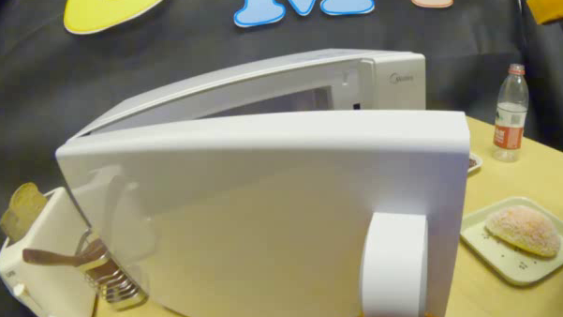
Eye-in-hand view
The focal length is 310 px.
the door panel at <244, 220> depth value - 6.3 in
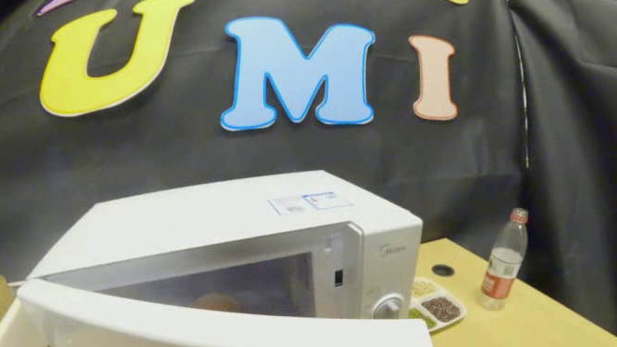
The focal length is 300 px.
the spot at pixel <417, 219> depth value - 12.2 in
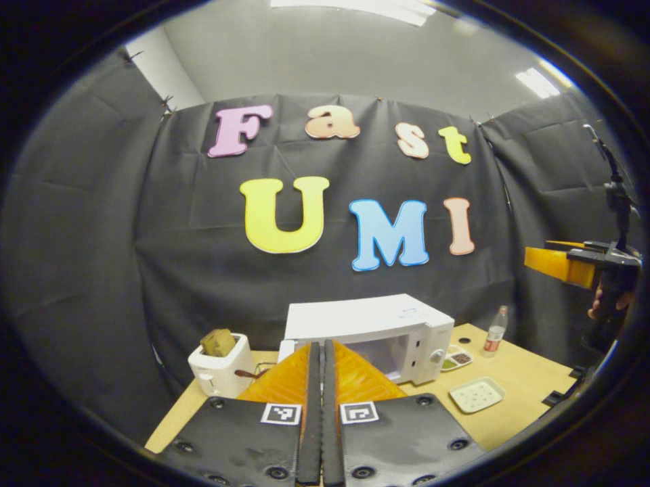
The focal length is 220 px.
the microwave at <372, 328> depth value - 18.7 in
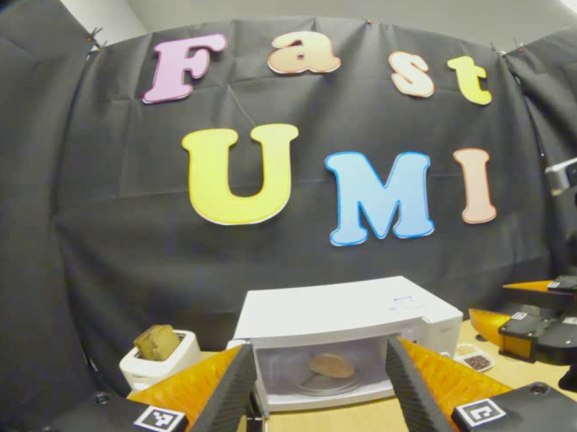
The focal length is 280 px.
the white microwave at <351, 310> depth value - 20.5 in
